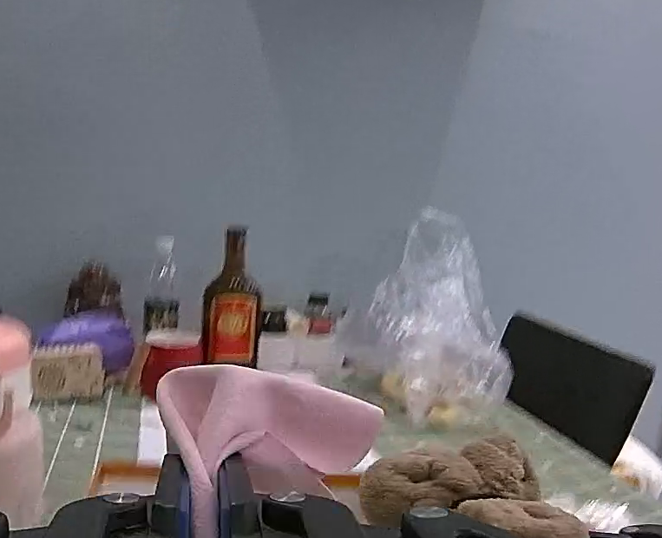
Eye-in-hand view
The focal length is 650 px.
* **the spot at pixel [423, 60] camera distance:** 50in
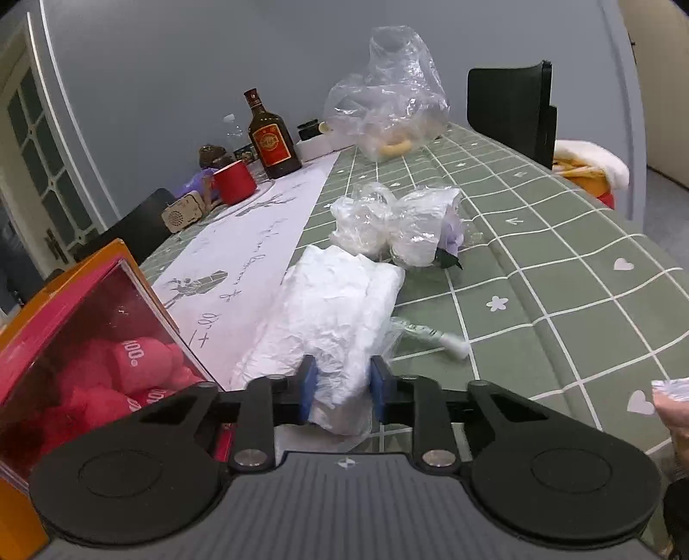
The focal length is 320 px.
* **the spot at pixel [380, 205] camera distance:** 9in
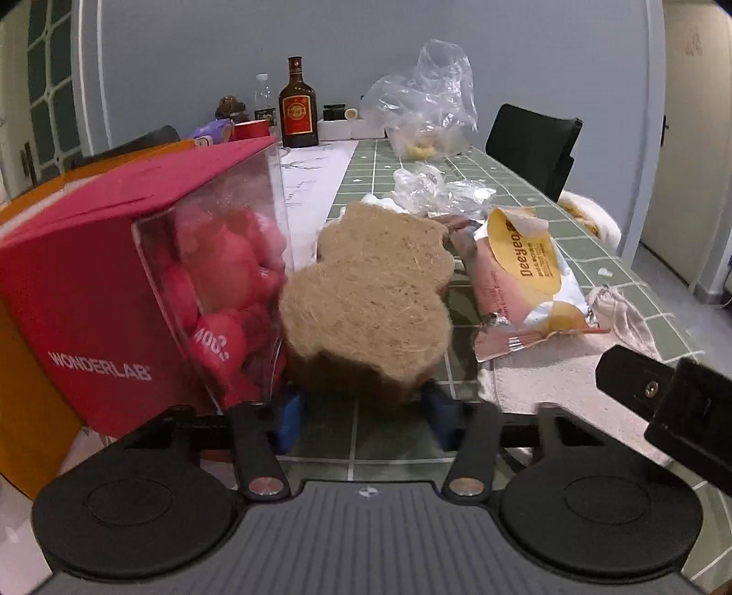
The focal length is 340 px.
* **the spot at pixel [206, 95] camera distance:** 33in
